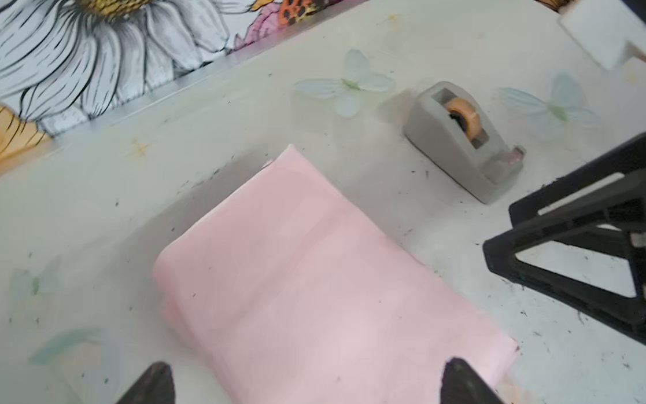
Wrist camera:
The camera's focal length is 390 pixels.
Q: Taking the pink paper @ <310, 286> as the closer one, how much farther is the grey tape dispenser @ <460, 142>? (in centimeters) No need to be exact. Just the number.
A: 12
Q: Order the spot at pixel <374, 52> and the spot at pixel <424, 345> by distance to the camera: which is closest?
A: spot at pixel <424, 345>
Q: How far off is the pink paper @ <310, 286> from the grey tape dispenser @ <460, 142>? (in centimeters) No need to be exact. Just the number.
A: 21
Q: I'd like the distance from the camera to the spot at pixel <265, 312>. (in centimeters) No need to be exact. Just the number.
A: 25
Q: Who is nearer to the camera, the spot at pixel <30, 179> or the spot at pixel <345, 24>?
A: spot at pixel <30, 179>
Q: Depth check: is the spot at pixel <402, 122> in front of the spot at pixel <422, 15> from the camera's point of view? (Y/N)
A: Y.
